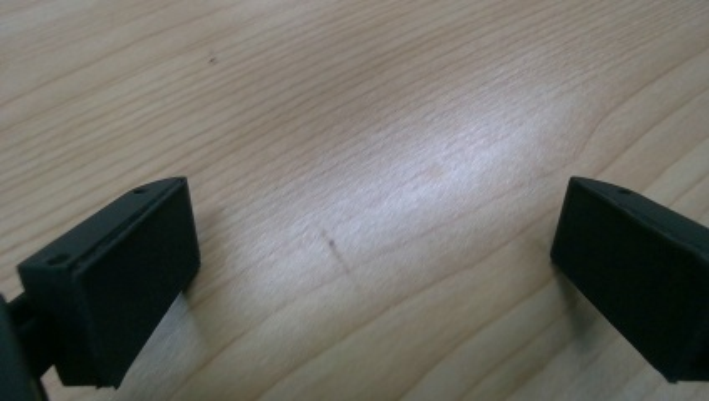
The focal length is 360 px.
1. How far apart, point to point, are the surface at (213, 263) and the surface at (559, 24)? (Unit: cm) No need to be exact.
14 cm.
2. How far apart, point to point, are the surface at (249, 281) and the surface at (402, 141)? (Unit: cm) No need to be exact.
6 cm.
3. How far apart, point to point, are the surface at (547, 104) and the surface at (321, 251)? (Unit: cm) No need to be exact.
8 cm.
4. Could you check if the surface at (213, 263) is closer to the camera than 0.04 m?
No.
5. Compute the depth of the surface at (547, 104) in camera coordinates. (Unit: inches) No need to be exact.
4 in.
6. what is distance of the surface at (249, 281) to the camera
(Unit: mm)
93 mm.
